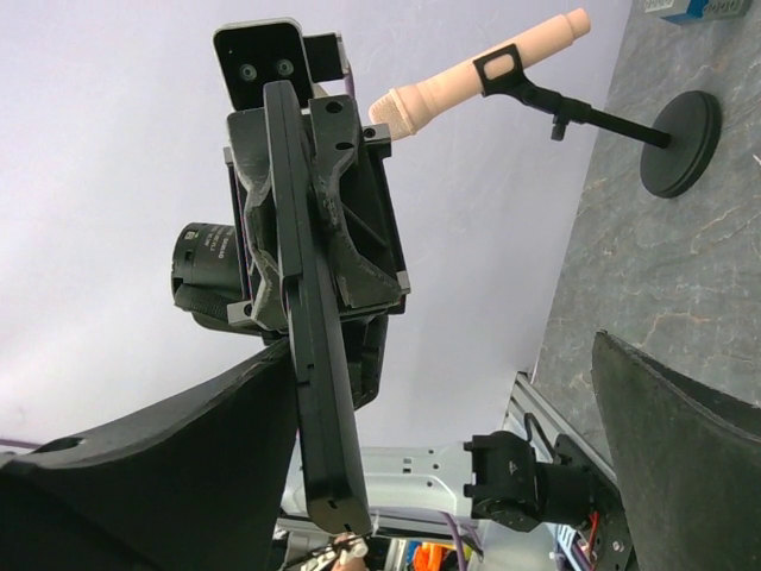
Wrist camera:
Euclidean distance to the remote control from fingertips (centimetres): 4.4
